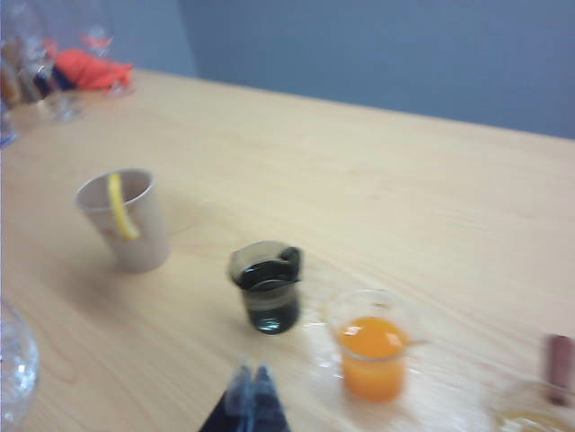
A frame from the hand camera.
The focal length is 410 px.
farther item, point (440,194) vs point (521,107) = point (521,107)
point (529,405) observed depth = 284 millimetres
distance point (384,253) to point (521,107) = 1336 millimetres
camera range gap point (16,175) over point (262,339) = 295 millimetres
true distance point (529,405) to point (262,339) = 203 millimetres
